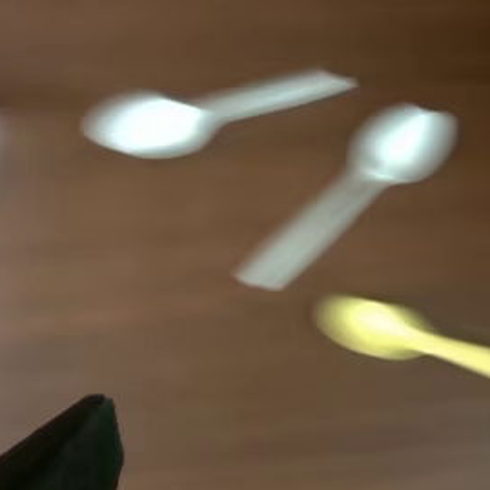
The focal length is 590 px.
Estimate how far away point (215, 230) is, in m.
0.375
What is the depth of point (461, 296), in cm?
38.6
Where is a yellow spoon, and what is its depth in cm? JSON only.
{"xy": [376, 328], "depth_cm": 36.8}
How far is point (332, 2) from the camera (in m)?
0.444
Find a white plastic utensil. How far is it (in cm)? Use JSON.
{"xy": [403, 141], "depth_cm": 41.5}
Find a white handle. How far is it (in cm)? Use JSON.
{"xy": [306, 237], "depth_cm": 38.3}
